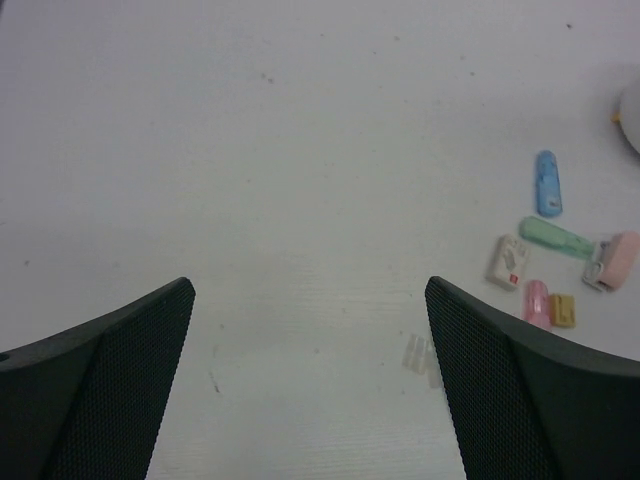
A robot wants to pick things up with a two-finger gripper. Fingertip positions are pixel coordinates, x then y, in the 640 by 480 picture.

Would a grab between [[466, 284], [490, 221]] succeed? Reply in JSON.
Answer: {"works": false, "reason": "misses"}

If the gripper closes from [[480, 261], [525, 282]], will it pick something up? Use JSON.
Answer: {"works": true}

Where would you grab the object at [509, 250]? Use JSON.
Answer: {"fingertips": [[484, 252], [527, 274]]}

